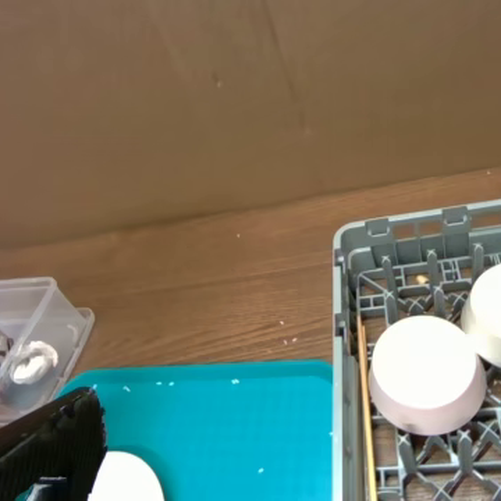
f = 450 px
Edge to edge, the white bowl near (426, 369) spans 107 mm.
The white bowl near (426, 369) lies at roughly 426 mm from the camera.
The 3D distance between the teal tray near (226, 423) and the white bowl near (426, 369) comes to 260 mm.
